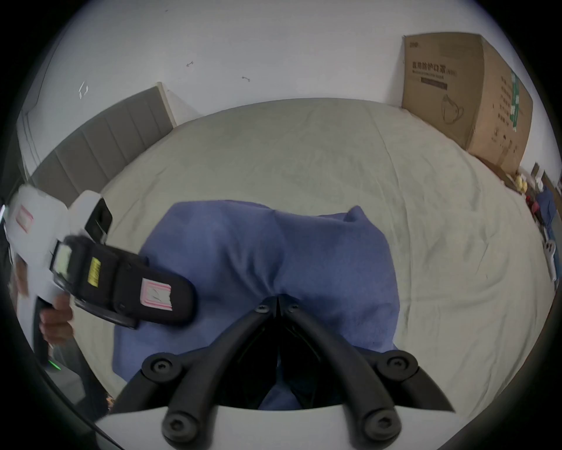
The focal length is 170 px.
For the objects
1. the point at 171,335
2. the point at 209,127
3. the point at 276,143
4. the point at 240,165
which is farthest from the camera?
the point at 209,127

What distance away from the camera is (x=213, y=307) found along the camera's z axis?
12.0cm

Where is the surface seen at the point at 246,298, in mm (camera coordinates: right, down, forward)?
(-28, 59, 124)

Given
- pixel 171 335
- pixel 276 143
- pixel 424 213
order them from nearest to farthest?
pixel 171 335, pixel 424 213, pixel 276 143

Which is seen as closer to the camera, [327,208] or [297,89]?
[327,208]

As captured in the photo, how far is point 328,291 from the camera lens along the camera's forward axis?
113 millimetres

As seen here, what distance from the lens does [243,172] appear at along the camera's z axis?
25.7 centimetres

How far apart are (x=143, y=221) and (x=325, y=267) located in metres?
0.29

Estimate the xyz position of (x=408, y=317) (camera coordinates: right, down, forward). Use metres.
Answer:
(0.107, 0.077, 0.099)

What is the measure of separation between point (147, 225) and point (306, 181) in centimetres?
25.5

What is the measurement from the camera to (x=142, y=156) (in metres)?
0.55

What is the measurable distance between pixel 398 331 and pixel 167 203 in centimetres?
34.3

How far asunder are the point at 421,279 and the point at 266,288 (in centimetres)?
14.4

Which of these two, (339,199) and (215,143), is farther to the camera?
(215,143)

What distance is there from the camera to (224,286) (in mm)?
130

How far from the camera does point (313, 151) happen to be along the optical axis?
10.74 inches

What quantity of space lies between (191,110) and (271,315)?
125.9cm

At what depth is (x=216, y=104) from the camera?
815 mm

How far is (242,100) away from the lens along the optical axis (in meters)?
0.80

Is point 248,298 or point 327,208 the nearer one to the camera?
point 248,298

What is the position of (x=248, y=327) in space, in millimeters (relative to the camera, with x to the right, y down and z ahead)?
(-15, 48, 67)

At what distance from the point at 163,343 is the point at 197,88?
122.0 centimetres

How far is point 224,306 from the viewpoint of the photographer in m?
0.12
